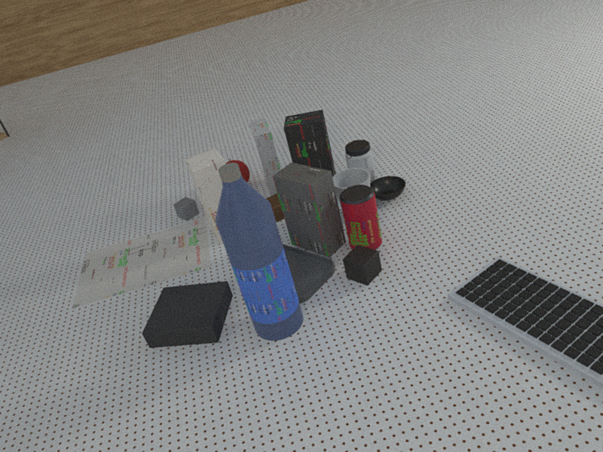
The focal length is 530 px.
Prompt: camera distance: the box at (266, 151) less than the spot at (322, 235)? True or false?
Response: False.

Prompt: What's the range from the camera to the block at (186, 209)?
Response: The block at (186, 209) sits about 50.8 in away.

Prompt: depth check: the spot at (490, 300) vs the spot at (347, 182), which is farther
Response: The spot at (347, 182) lies farther out.

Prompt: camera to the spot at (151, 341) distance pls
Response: Maybe 37.2 in.

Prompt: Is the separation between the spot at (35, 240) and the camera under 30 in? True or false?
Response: False.

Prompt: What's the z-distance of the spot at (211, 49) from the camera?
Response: Maybe 105.5 in.

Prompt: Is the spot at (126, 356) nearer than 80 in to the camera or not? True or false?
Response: True.

